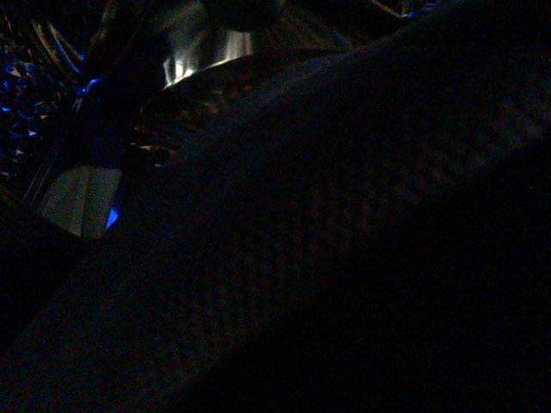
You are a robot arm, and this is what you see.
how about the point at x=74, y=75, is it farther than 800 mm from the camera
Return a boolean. false
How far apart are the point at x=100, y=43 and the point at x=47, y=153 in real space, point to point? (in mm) 162
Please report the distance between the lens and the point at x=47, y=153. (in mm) 350
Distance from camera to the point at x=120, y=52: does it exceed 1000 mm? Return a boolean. false
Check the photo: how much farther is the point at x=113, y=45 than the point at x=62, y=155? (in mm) 59
